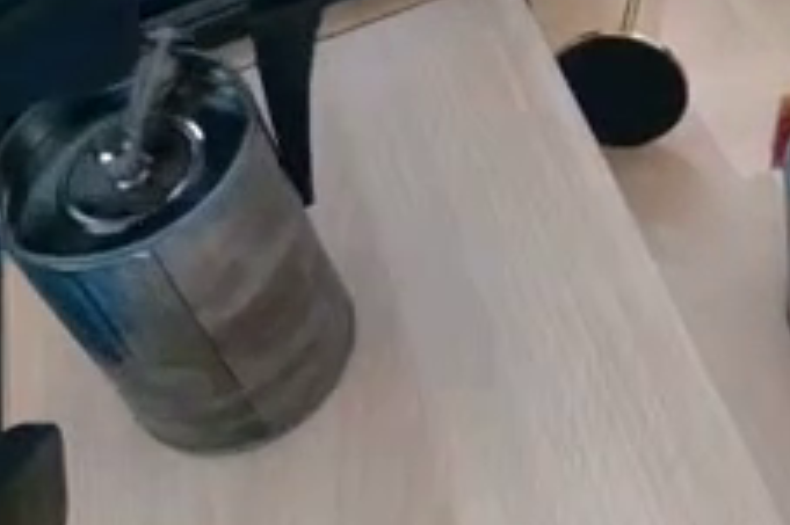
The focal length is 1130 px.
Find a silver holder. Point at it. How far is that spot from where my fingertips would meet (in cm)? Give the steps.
Where the fingertips would meet: at (467, 476), depth ≈ 10.9 cm
Silver holder: at (179, 272), depth ≈ 27.8 cm
Ahead = object depth - fingertip depth = 27.8 - 10.9 = 16.9 cm
Right of the fingertips ≈ -5.4 cm
Down from the fingertips ≈ -2.1 cm
Distance = √(ahead² + right² + down²) = √(16.9² + (-5.4)² + (-2.1)²) = 17.9 cm
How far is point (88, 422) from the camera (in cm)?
35.6
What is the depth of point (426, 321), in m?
0.340
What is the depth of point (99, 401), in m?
0.360
